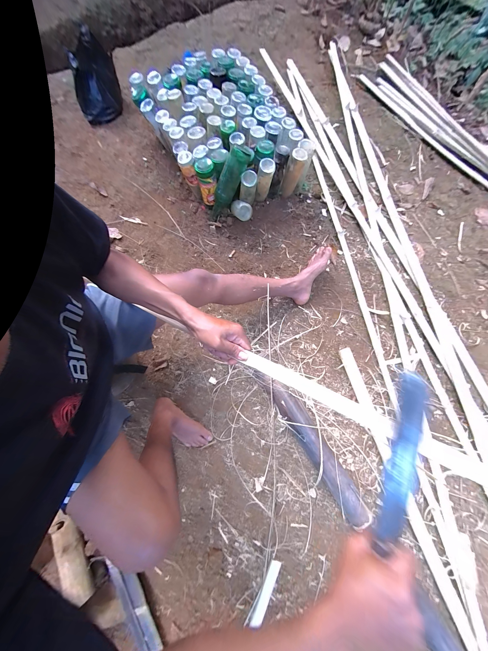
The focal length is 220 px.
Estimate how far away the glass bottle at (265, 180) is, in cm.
87.2
